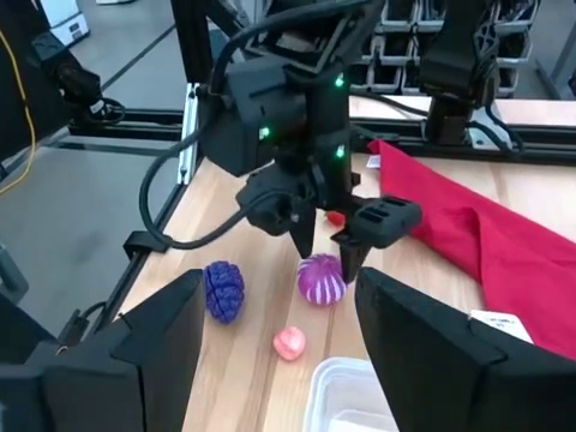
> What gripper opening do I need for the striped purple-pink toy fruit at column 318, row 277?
Around 43 millimetres.
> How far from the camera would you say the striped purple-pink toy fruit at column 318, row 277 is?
Around 387 millimetres.
